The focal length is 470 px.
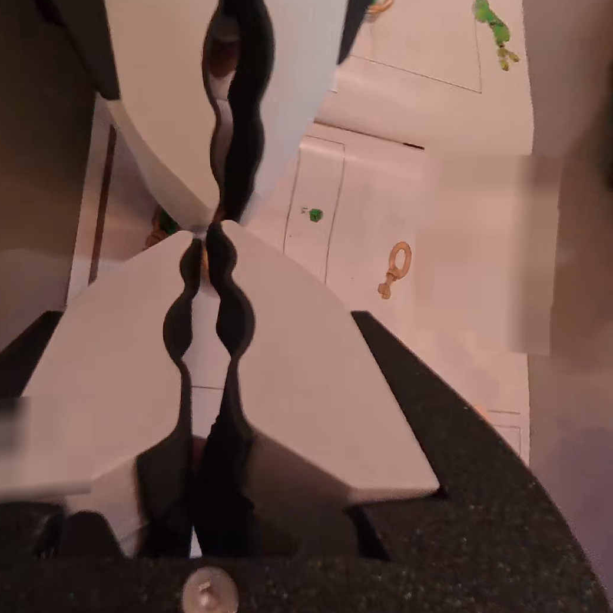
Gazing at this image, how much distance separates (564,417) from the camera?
21.9 cm

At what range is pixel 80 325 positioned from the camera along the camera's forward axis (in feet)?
0.277

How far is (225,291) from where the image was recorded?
0.100 m

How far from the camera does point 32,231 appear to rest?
12.7cm

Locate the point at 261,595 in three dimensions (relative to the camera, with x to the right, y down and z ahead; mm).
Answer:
(-6, 30, 52)

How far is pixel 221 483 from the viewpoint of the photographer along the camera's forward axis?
14.9cm

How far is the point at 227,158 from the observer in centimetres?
14.1

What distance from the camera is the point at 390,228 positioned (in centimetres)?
18.6

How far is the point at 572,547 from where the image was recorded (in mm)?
68

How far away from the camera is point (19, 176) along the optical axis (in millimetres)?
125
